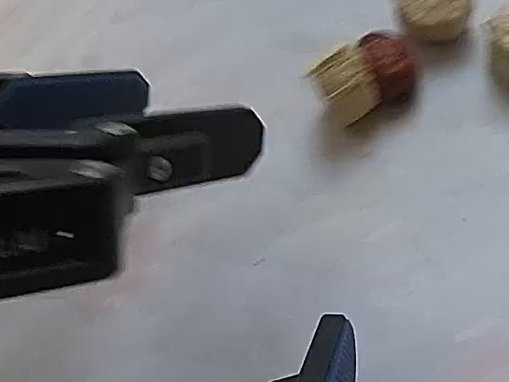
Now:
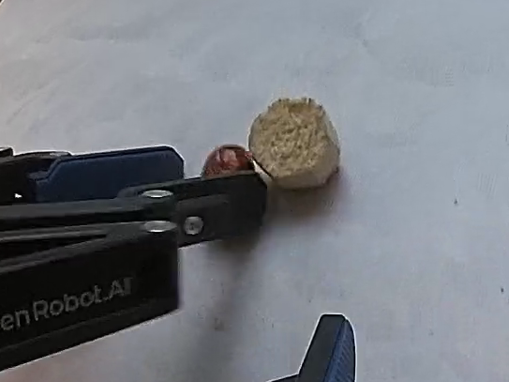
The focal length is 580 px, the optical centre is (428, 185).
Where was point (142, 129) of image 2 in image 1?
[252, 6]
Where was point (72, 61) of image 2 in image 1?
out of view
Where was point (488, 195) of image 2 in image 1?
out of view
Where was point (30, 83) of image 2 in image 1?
out of view
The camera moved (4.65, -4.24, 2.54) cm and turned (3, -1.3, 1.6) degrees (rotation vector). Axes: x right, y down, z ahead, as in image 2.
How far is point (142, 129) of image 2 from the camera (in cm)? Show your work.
In image 1: (252, 6)
Lens distortion: too large to triangulate
Estimated depth: about 22.7 cm
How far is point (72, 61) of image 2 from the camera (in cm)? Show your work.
In image 1: out of view, so can't triangulate
Estimated depth: about 27.9 cm
